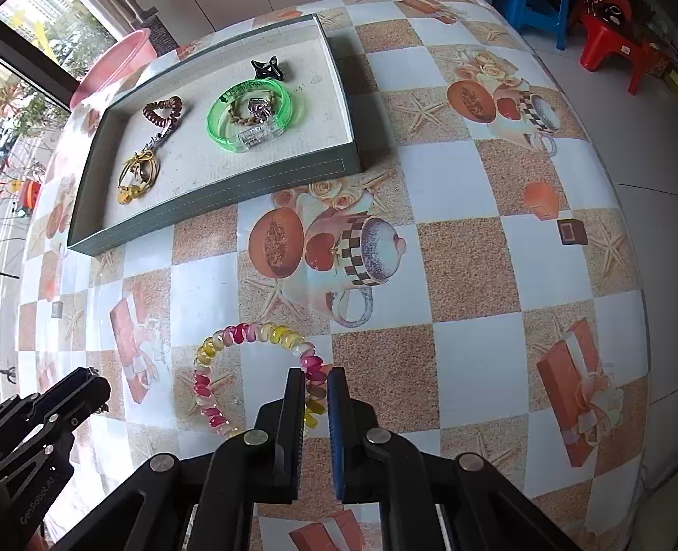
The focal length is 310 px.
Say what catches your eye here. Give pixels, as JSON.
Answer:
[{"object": "coiled pink-and-yellow bracelet", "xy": [243, 360]}]

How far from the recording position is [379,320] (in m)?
0.184

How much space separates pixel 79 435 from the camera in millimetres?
198

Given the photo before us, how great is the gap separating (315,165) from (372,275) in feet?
0.268

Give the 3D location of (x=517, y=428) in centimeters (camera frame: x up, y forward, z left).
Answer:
(-9.3, 15.1, -11.7)

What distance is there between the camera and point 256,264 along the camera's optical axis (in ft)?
0.679

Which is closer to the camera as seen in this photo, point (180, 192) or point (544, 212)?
point (544, 212)

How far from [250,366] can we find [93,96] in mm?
567

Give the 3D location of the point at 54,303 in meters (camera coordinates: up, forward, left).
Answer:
(-0.024, 0.238, 0.332)

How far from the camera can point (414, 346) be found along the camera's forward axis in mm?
177

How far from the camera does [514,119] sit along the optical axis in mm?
199

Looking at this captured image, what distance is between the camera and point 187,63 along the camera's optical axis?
10.03 inches

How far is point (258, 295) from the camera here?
201 mm

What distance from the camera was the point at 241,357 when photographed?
0.631 feet

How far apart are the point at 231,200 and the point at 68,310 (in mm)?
234

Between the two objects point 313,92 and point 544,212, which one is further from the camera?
point 313,92

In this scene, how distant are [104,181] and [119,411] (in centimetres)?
25.7

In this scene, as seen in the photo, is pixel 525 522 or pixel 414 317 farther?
pixel 414 317
